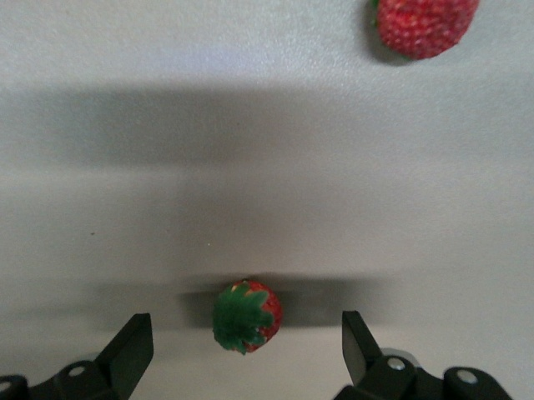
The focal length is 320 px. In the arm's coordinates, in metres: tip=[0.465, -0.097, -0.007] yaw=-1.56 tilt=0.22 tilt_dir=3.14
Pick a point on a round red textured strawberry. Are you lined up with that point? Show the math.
Round red textured strawberry: at (247, 310)
Where the gripper would land: (247, 318)
Offset right in the picture ≈ 0.001 m
Offset up in the picture ≈ 0.018 m
Picture right, in the arm's axes = (cos(yaw), sin(yaw)) = (cos(-1.56), sin(-1.56)) = (0.011, -1.000)
Picture up, in the arm's axes = (-sin(yaw), cos(yaw)) = (1.000, 0.011)
Move = offset right * picture right + offset up * picture up = 0.001 * (0.011, -1.000) + 0.018 * (1.000, 0.011) = (0.018, -0.001) m
Target = tip + move = (0.465, -0.097) + (0.018, -0.001) = (0.483, -0.098) m
Distance to move = sqrt(0.018^2 + (-0.001)^2) = 0.018 m
Lined up (within 0.02 m)? 0.018 < 0.02, so yes
